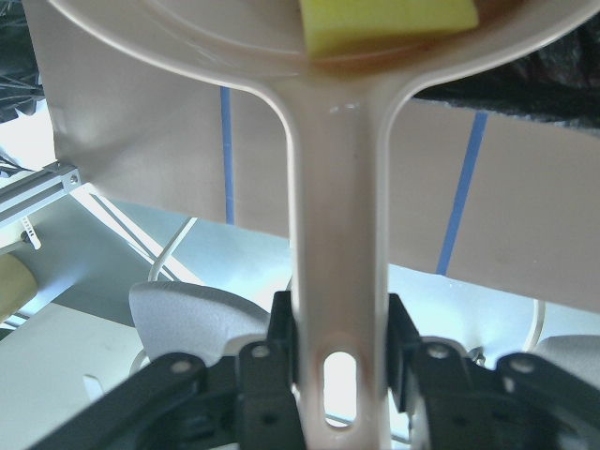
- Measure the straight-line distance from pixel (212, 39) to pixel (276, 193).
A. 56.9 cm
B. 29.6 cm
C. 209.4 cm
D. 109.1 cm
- B. 29.6 cm
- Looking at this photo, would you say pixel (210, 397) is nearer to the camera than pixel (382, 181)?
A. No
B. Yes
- B. Yes
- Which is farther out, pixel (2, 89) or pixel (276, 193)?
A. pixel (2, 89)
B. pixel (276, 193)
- A. pixel (2, 89)
